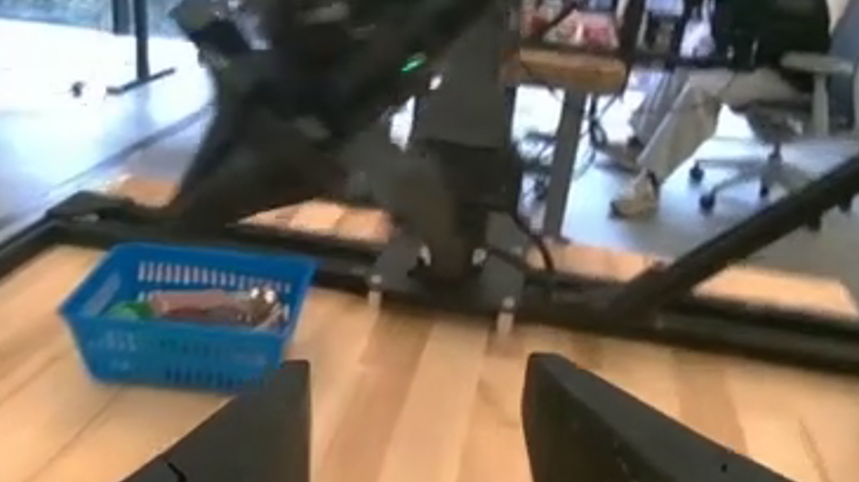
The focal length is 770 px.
[request] Does the blue tray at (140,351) lie closer than 97 centimetres to the tips of the claw?
[reply] yep
